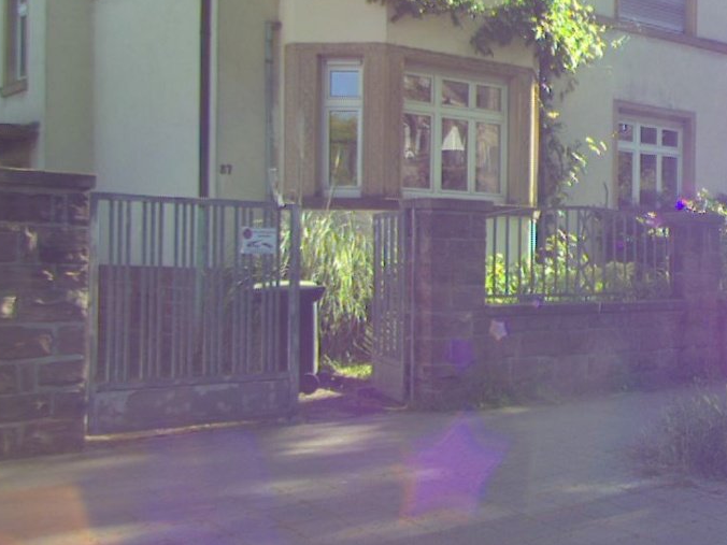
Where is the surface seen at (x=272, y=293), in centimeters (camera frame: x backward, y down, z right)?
(-869, 16, -67)

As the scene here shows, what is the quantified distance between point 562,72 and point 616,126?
1446 mm

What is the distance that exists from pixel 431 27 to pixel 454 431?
7.12m

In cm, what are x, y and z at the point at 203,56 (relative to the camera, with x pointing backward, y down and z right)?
(-1377, -258, -189)

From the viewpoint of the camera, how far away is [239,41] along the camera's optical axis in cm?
1384

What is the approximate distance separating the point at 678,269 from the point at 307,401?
416cm

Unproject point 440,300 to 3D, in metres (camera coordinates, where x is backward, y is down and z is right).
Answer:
(-9.33, 0.23, 0.68)

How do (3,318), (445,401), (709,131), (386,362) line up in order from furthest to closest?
(709,131)
(386,362)
(445,401)
(3,318)

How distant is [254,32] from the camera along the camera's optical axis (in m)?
13.9

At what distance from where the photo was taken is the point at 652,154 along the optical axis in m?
18.6

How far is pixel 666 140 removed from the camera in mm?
18213

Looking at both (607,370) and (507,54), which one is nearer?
(607,370)

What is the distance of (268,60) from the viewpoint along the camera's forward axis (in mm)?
13979

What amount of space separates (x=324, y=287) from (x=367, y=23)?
3.42 meters

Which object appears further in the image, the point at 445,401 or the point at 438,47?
the point at 438,47

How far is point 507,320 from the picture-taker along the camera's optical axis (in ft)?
31.8

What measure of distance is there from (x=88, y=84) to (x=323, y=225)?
5.52m

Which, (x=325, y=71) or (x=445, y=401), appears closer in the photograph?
(x=445, y=401)

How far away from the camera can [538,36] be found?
14335 mm

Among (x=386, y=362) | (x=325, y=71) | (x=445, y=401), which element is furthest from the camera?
(x=325, y=71)

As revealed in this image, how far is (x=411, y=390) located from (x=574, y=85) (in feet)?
28.8

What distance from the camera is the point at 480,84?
15942 mm

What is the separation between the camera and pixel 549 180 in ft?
54.0
